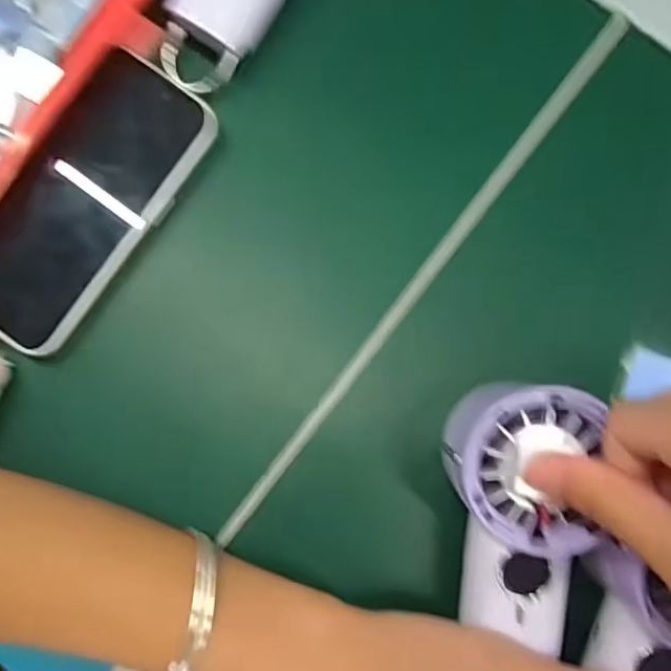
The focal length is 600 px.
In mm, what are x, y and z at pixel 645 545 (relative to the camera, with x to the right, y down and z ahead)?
(97, 68, 189)

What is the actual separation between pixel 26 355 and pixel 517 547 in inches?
9.43

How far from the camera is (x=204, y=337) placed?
1.089 feet

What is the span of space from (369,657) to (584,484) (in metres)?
0.106

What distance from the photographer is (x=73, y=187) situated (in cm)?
29.6

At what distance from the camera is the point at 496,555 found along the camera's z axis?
242 mm

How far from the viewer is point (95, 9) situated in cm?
30.2

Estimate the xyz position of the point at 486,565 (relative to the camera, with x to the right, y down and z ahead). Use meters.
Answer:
(0.062, 0.097, 0.244)

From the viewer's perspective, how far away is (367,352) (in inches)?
11.77

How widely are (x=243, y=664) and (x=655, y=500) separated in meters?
0.160

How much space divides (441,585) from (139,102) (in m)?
0.274

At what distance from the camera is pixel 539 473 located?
0.220m

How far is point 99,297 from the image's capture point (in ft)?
0.965

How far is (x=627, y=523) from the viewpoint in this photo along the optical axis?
195 millimetres

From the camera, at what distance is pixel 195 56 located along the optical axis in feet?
1.044

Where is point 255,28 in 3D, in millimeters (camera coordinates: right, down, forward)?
(-40, -142, 307)

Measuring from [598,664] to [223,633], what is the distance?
0.158 metres
